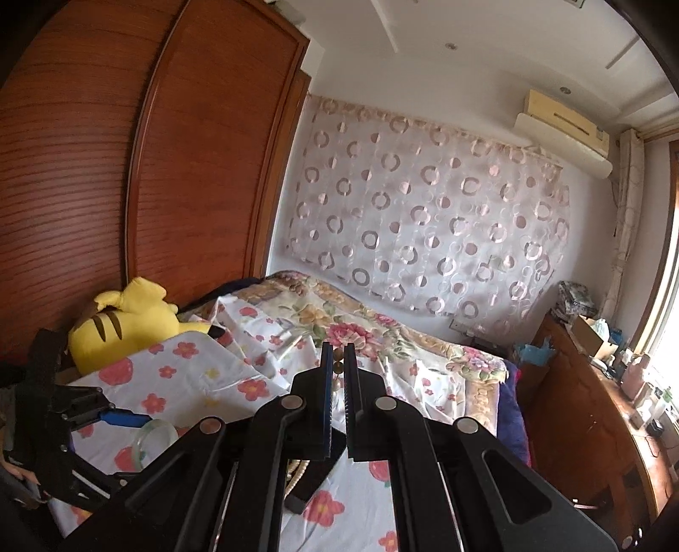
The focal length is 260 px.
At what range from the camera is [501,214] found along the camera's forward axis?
1.595 m

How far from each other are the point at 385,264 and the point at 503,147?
53.02 inches

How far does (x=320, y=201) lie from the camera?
2127mm

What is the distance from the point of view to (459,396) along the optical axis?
2.990ft

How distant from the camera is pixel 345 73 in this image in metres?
1.732

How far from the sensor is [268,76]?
884mm

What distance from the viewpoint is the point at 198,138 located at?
76.7cm

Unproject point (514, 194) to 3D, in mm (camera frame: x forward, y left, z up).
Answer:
(1508, -1292, 674)

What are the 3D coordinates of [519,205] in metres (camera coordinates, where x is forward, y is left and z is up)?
(1.513, -1.328, 0.594)

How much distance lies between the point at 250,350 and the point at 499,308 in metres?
1.804

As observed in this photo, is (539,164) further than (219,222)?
Yes

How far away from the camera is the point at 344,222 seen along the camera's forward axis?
2.099 m

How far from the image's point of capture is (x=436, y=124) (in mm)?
1605

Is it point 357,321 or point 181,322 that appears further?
point 357,321

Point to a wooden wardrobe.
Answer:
[106,170]

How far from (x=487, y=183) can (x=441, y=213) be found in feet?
1.444

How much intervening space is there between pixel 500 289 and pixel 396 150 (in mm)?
1329

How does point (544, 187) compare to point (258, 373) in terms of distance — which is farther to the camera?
point (544, 187)
